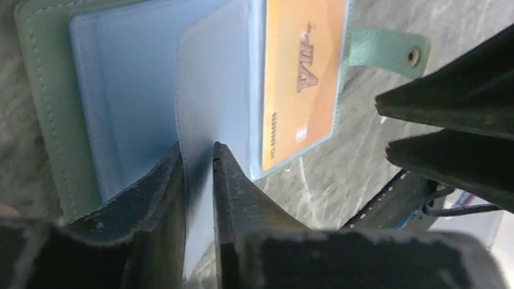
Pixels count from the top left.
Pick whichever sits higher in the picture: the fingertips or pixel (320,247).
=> the fingertips
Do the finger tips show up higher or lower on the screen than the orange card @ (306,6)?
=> lower
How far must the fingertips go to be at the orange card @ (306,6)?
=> 7.9 cm
